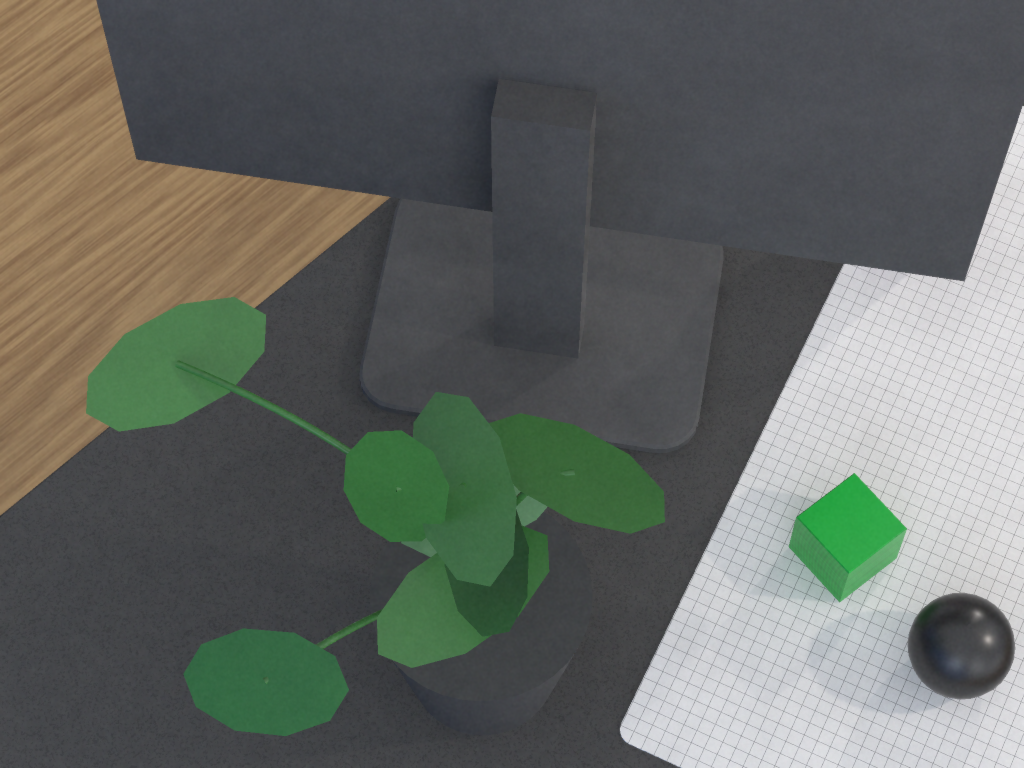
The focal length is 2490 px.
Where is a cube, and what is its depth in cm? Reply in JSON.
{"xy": [847, 537], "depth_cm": 150.2}
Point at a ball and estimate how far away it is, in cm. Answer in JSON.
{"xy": [961, 646], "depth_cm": 145.6}
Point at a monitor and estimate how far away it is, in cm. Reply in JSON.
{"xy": [581, 148], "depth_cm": 137.7}
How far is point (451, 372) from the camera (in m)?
1.60
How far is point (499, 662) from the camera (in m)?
1.40
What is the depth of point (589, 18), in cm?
131.3
